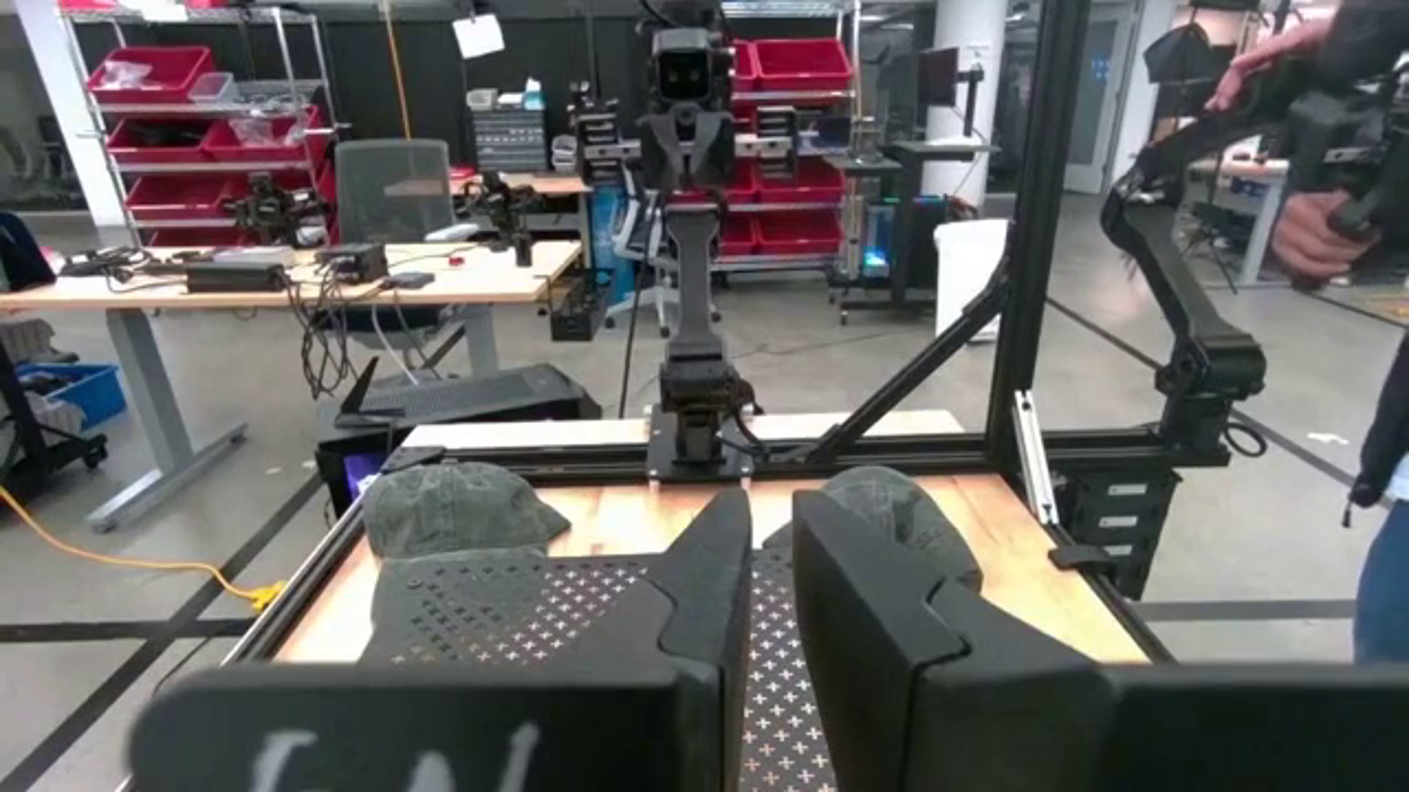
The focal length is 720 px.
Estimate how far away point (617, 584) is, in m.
0.67
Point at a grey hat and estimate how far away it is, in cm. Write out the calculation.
Location: (883, 496)
Edges: (844, 471), (974, 558)
Span in pixels = sqrt((974 - 844)^2 + (558 - 471)^2) = 156 px
Actual span ≈ 14.5 cm
Distance = focal length * actual span / span in pixels = 720 * 14.5 / 156 = 66.9 cm
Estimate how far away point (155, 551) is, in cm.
221.5
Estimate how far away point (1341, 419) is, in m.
2.94
